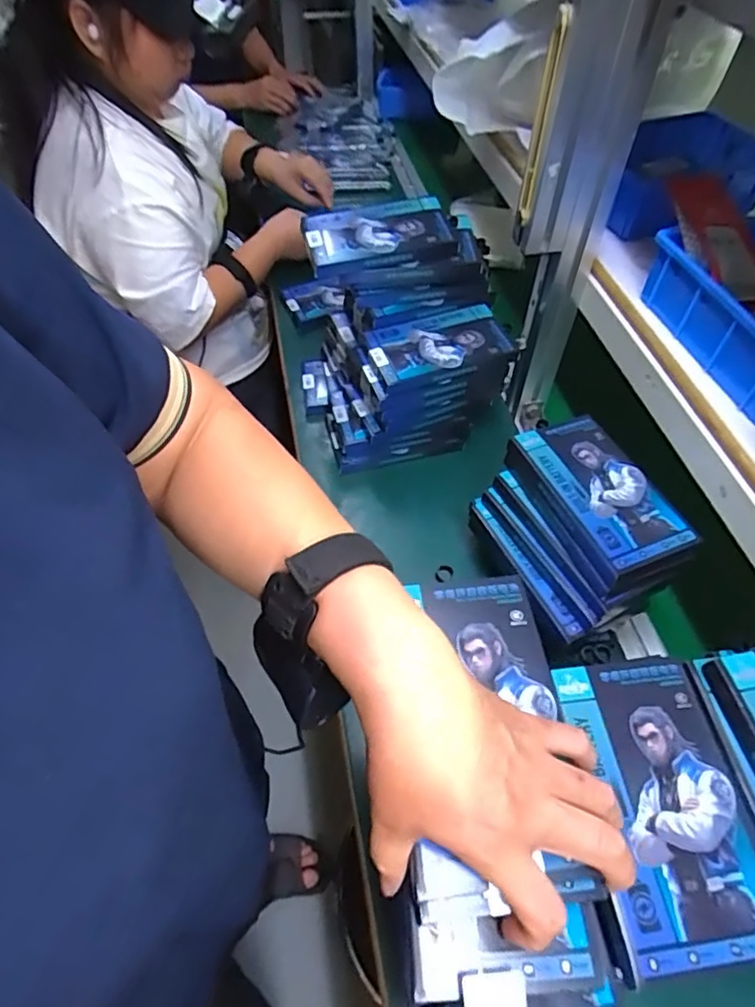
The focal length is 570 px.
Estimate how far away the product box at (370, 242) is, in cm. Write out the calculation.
Opposite edges: (308, 253), (454, 229)
Actual size: about 17.1 cm
Apparent size = sqrt((454 - 308)^2 + (253 - 229)^2) = 148 px
Depth = focal length * actual size / apparent size = 570 * 17.1 / 148 = 65.9 cm
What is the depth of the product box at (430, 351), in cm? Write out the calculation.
Opposite edges: (369, 361), (504, 333)
Actual size: about 16.1 cm
Apparent size = sqrt((504 - 369)^2 + (361 - 333)^2) = 138 px
Depth = focal length * actual size / apparent size = 570 * 16.1 / 138 = 66.5 cm
